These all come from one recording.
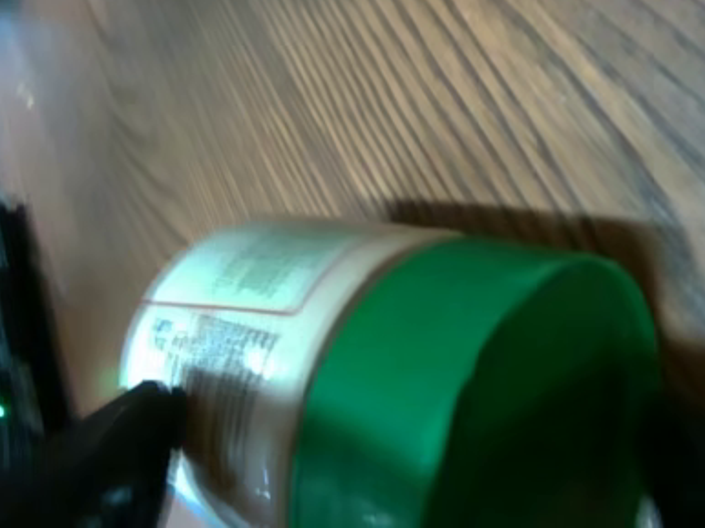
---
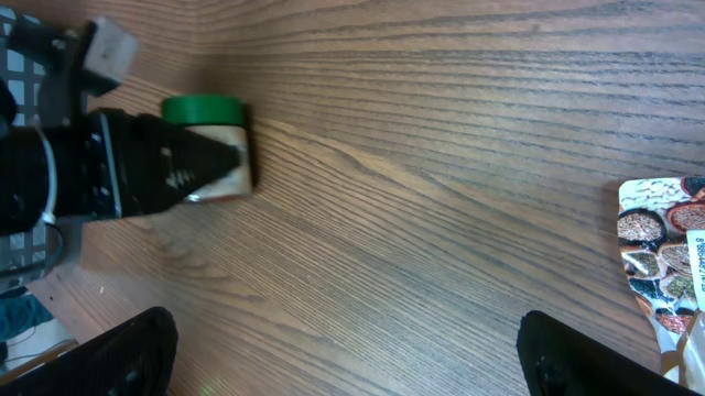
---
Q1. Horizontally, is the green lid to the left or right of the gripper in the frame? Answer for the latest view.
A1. left

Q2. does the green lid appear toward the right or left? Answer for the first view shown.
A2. right

